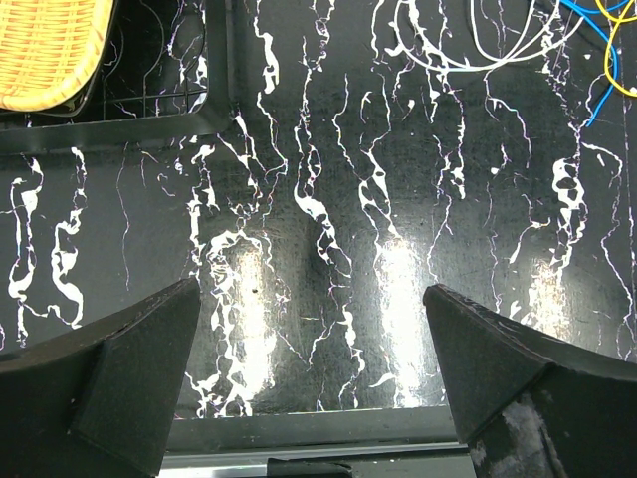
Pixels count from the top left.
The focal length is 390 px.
camera to the spot at x=135, y=109 distance pls
33.0cm.
How far does the spot at x=534, y=185 lie from the point of view of this shot?
32.6cm.
The spot at x=534, y=185 is how far from the spot at x=558, y=97?
7.8cm.
